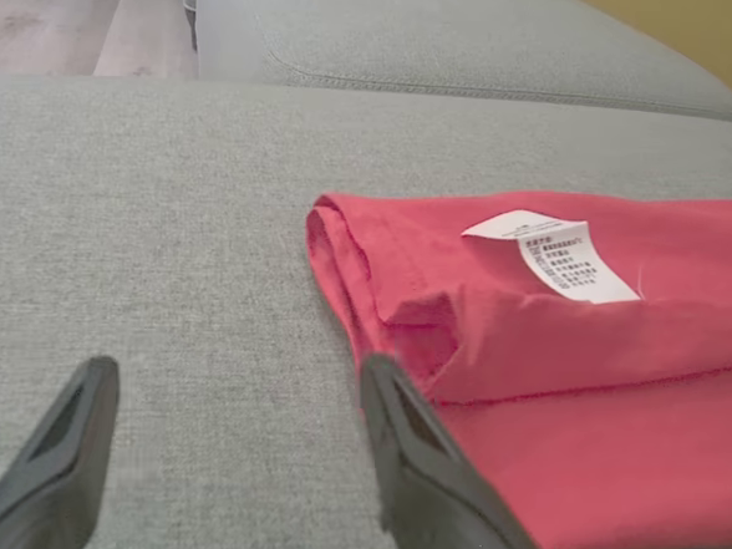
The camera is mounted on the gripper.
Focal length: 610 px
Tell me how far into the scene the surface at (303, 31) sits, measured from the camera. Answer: 64.8 cm
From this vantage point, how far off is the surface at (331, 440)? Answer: 16.1 cm
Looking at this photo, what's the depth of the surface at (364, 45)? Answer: 62.4 cm
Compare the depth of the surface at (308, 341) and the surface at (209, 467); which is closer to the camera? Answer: The surface at (209, 467)
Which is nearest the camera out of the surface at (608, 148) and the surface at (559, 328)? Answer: The surface at (559, 328)
